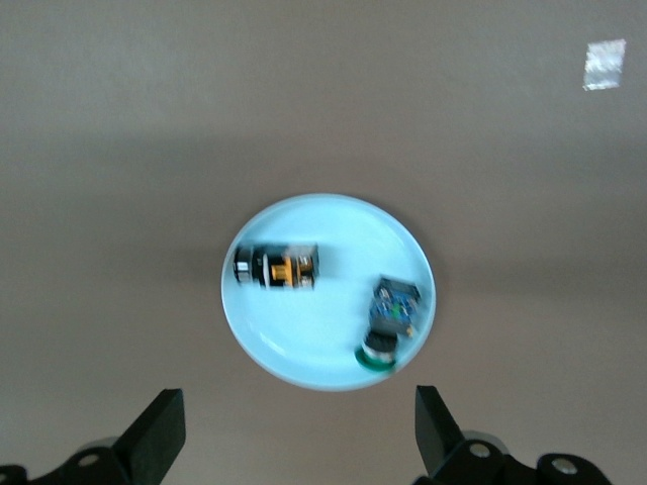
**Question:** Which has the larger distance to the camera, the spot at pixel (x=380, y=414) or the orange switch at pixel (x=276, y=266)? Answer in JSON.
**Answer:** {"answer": "spot at pixel (x=380, y=414)"}

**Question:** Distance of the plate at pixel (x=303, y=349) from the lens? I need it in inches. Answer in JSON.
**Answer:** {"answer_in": 14.6}

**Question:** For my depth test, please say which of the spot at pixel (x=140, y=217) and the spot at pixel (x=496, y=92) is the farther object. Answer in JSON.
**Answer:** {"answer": "spot at pixel (x=140, y=217)"}

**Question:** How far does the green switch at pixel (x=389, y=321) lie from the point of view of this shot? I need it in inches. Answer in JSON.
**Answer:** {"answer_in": 12.9}

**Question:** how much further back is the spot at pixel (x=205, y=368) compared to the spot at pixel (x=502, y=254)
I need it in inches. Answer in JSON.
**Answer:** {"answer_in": 2.6}

